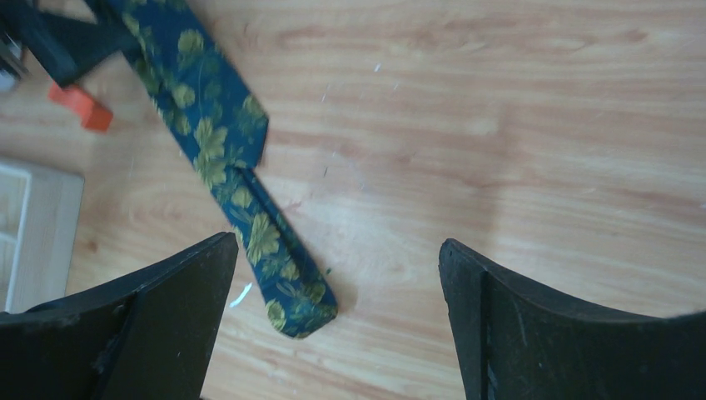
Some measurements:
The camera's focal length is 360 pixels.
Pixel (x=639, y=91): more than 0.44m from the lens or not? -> No.
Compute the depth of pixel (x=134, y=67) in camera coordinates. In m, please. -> Approx. 0.371m.
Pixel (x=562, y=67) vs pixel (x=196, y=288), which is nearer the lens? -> Pixel (x=196, y=288).
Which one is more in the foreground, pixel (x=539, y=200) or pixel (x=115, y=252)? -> Pixel (x=539, y=200).
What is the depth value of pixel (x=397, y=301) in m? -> Approx. 0.295m.
